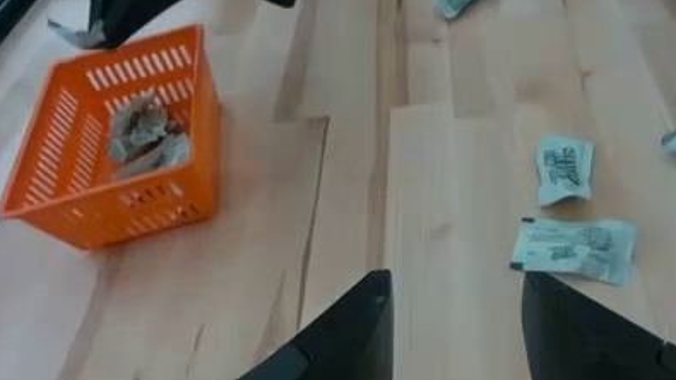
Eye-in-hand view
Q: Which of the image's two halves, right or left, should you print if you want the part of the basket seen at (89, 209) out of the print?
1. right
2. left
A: 1
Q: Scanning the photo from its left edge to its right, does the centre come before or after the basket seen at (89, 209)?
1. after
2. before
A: 1
